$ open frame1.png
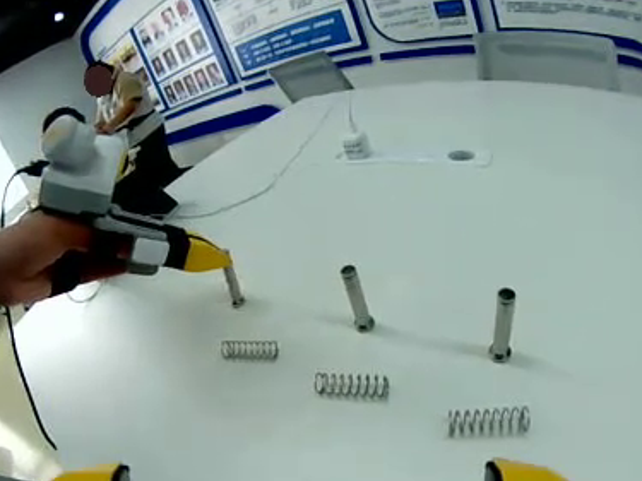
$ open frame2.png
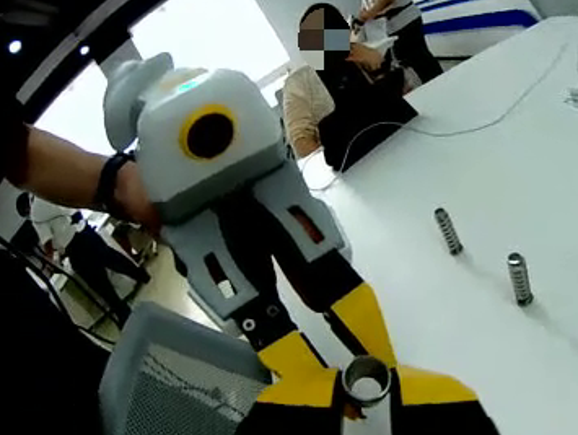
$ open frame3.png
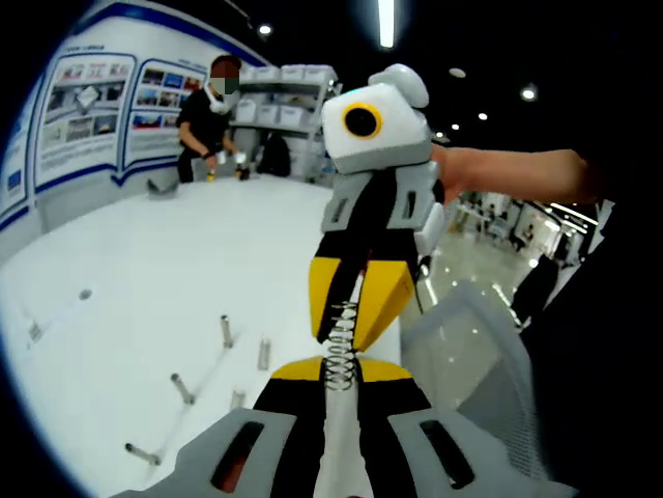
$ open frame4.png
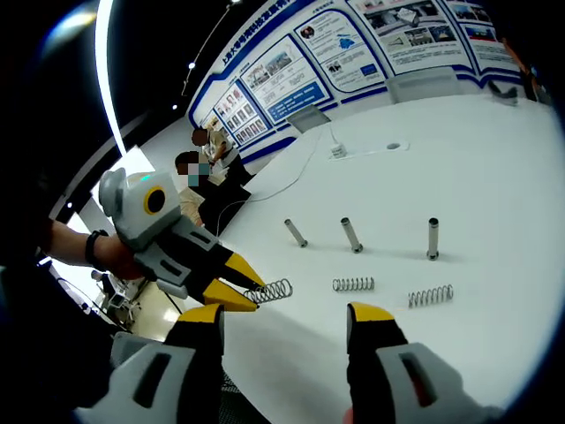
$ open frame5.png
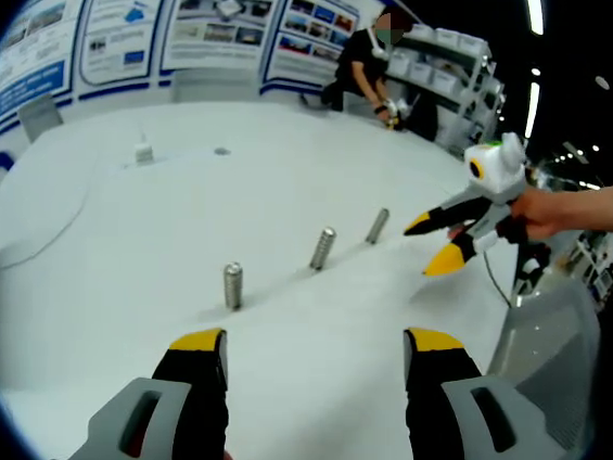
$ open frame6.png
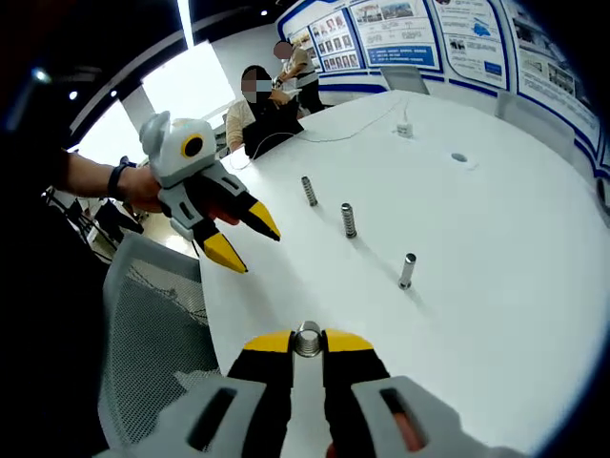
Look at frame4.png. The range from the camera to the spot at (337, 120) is 99 cm.
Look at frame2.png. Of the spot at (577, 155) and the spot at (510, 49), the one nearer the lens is the spot at (577, 155).
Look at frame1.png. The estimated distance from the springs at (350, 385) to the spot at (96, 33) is 472 cm.
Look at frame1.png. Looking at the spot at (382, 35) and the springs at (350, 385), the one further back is the spot at (382, 35).
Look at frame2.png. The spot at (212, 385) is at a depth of 35 cm.
